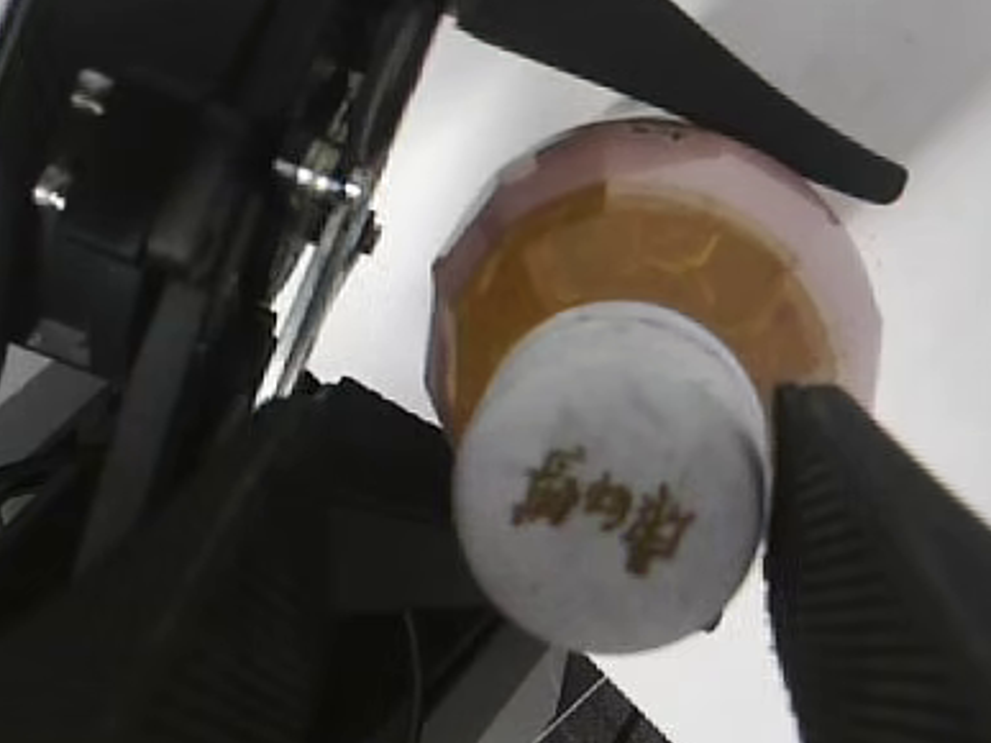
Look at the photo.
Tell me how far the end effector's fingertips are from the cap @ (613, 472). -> approx. 0.9 centimeters
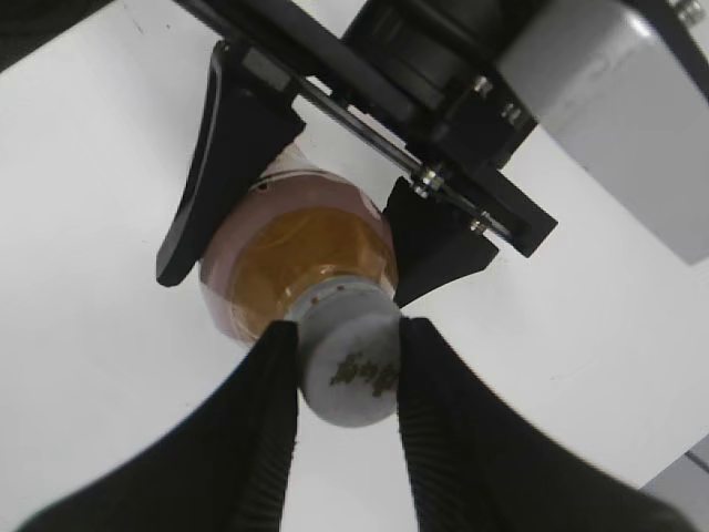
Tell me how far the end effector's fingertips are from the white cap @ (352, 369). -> approx. 0.3 centimeters
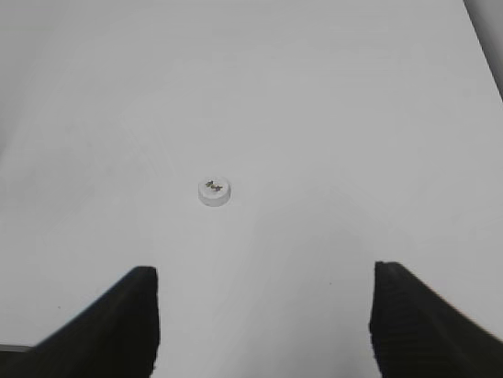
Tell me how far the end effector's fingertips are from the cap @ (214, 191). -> approx. 31.8 centimeters
